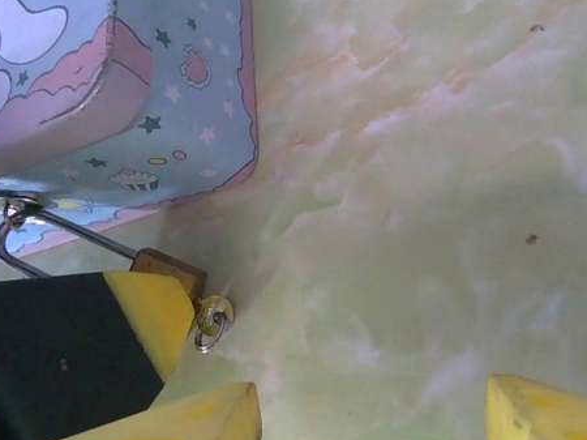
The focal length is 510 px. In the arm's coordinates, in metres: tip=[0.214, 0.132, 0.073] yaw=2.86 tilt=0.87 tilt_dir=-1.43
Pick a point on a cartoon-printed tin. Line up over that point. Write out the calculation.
Cartoon-printed tin: at (73, 22)
Going straight down, the gripper lands at: (467, 395)
Gap right in the picture: about -0.092 m
Gap up in the picture: about 0.109 m
Picture right, in the arm's axes = (cos(yaw), sin(yaw)) = (cos(2.86), sin(2.86)) = (-0.961, 0.278)
Picture up, in the arm's axes = (-sin(yaw), cos(yaw)) = (-0.278, -0.961)
Move = gap right * picture right + gap up * picture up = -0.092 * (-0.961, 0.278) + 0.109 * (-0.278, -0.961) = (0.058, -0.130) m
Target = tip + move = (0.214, 0.132) + (0.058, -0.130) = (0.272, 0.002) m
Length of the move = sqrt(0.058^2 + (-0.130)^2) = 0.142 m
Already lined up (within 0.02 m)? 0.142 >= 0.02, so no
